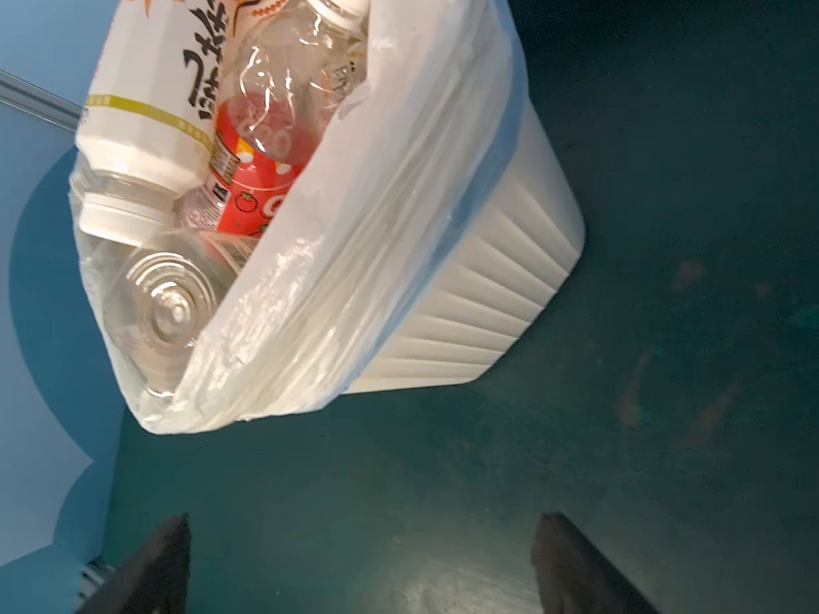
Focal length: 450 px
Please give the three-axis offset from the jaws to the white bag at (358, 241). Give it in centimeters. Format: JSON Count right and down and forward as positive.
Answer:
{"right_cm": 0.1, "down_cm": -3.4, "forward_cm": 8.8}
